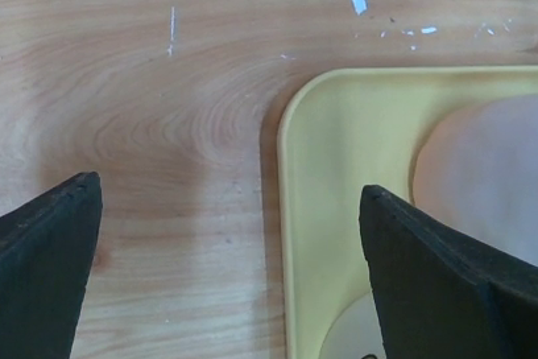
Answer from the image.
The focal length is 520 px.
What is the depth gap between the gripper fingertips and the white cup seen at 537,176, along the approach direction only?

0.9in

Does the direction the gripper faces take it within 2in of the yellow rectangular tray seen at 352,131?
Options: No | Yes

No

Relative to my fingertips, how far to the side is the white cup seen at 537,176?
Options: 4.2in to the right | 4.2in to the left

4.2in to the right

